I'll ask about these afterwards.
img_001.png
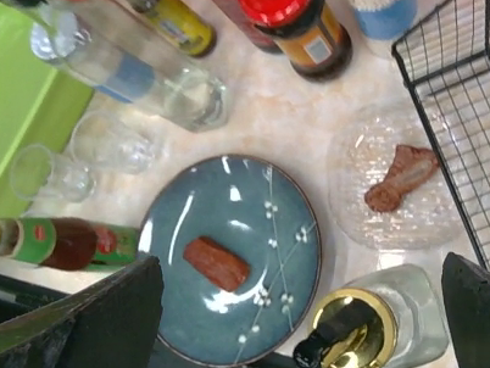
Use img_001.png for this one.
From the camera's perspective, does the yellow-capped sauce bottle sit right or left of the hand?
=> left
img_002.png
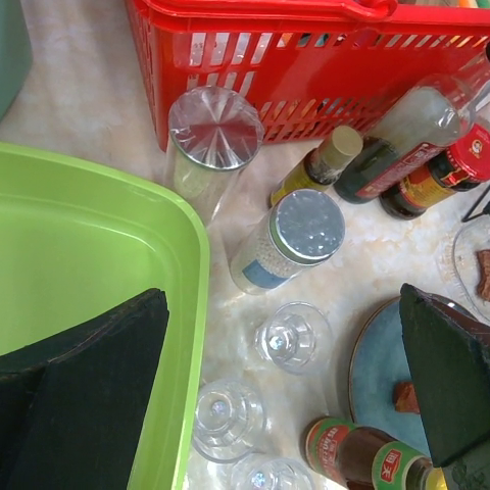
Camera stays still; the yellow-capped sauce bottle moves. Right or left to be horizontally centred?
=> left
